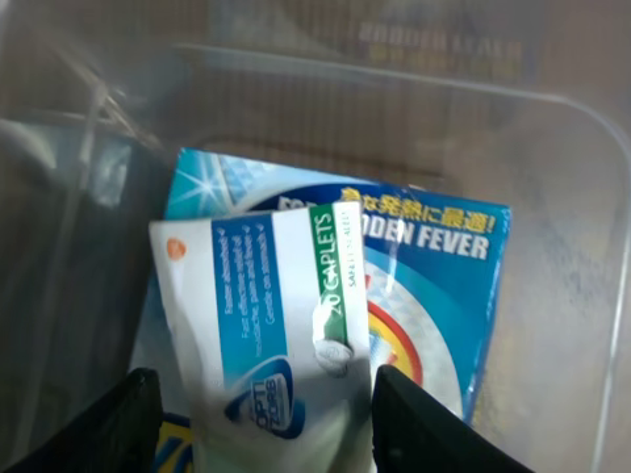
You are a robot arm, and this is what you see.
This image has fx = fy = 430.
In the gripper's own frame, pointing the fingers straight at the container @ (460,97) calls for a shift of 7.8 cm right and 4.9 cm up.
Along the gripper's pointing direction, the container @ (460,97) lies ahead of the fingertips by 9.5 cm.
